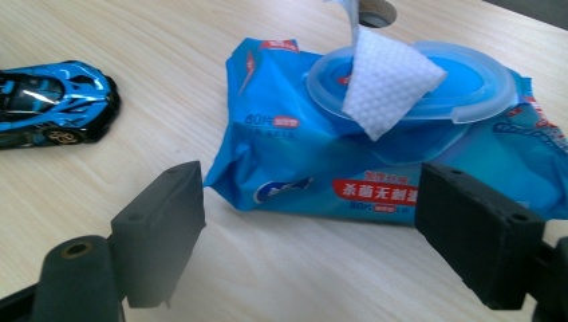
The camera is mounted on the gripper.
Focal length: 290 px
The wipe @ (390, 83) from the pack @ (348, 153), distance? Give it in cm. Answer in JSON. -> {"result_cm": 4.3}
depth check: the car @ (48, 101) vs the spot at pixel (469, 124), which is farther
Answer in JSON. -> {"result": "car @ (48, 101)"}
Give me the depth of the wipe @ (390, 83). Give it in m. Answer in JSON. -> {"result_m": 0.125}
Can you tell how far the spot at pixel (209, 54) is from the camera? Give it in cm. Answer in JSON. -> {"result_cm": 27.2}
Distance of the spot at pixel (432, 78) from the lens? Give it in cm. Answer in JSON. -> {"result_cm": 12.3}
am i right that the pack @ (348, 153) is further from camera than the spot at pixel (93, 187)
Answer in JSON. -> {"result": false}
